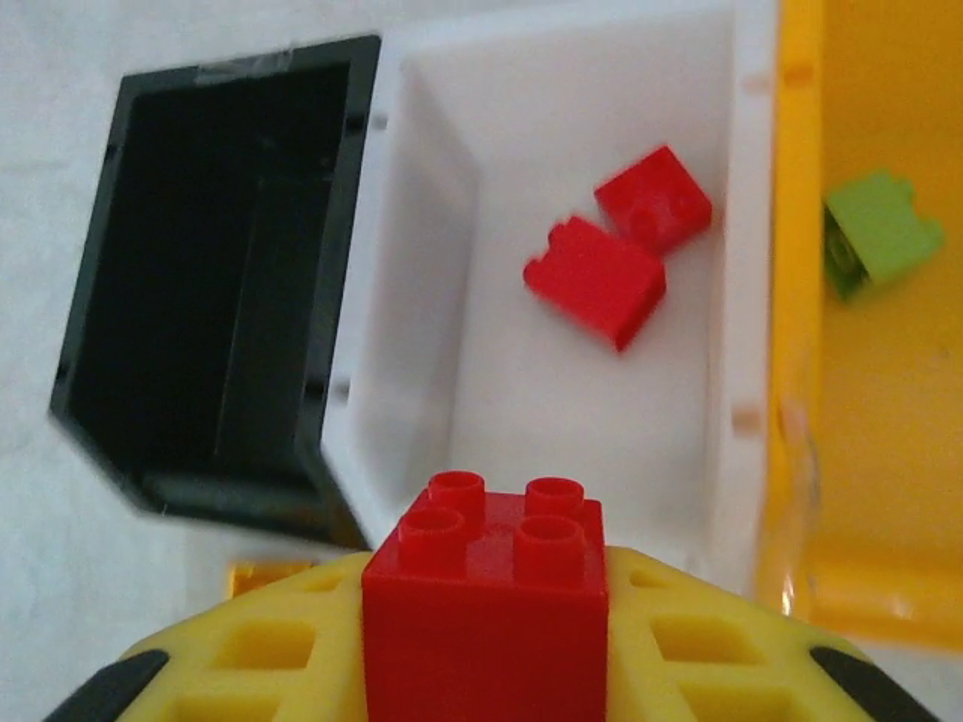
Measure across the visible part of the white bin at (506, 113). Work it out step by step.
Actual span ≈ 11.9 cm
Edge pixels: (347, 283), (768, 294)
Span in pixels = sqrt((768 - 347)^2 + (294 - 283)^2) = 421 px
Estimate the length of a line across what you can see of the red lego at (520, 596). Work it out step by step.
Actual span ≈ 2.8 cm
Edge pixels: (363, 596), (607, 596)
Span in pixels = 607 - 363 = 244 px
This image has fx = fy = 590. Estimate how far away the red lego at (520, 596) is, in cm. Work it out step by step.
Depth = focal length * actual span / span in pixels = 590 * 2.8 / 244 = 6.8 cm
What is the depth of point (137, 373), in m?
0.244
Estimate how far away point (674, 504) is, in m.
0.213
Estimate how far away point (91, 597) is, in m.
0.297
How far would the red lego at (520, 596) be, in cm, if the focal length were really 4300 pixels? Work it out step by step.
Depth = focal length * actual span / span in pixels = 4300 * 2.8 / 244 = 49.3 cm
